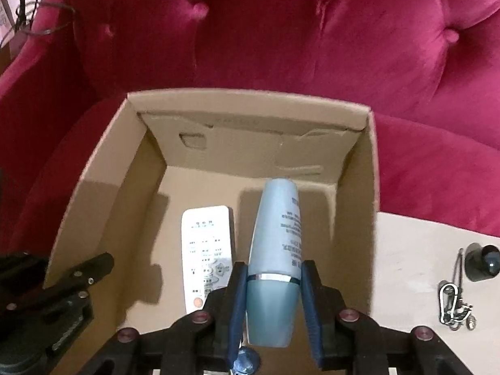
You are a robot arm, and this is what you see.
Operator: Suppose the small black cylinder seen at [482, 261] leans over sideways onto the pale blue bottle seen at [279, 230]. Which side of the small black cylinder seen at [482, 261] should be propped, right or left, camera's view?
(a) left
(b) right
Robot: a
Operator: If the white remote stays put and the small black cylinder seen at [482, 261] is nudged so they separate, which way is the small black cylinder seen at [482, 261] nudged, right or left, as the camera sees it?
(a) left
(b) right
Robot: b
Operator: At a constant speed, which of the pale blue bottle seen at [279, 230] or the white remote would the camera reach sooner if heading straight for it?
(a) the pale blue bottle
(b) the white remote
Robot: a
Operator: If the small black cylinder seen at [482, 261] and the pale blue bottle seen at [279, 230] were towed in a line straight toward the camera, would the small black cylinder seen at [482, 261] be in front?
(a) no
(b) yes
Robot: a
